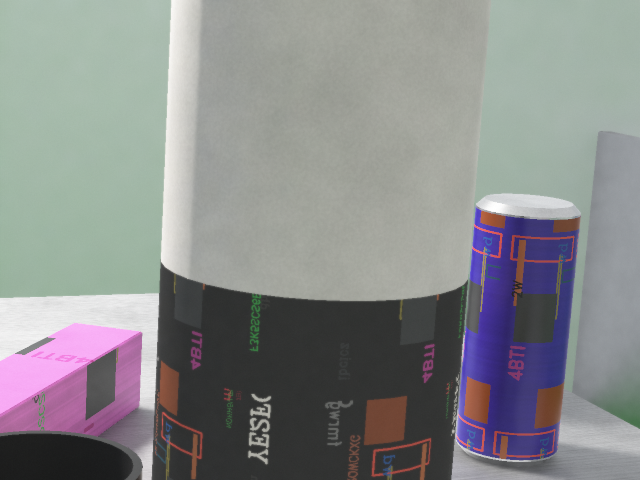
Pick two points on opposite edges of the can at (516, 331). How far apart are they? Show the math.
Actual size ≈ 13.8 cm
Edges: (505, 465), (529, 195)
Apparent size = sqrt((529 - 505)^2 + (465 - 195)^2) = 271 px
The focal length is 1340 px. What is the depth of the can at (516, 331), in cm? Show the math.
Depth = focal length * actual size / apparent size = 1340 * 13.8 / 271 = 68.2 cm
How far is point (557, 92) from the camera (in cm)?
326.7
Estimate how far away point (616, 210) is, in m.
3.231
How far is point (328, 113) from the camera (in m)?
0.333
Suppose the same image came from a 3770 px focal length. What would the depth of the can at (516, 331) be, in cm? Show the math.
Depth = focal length * actual size / apparent size = 3770 * 13.8 / 271 = 192.0 cm
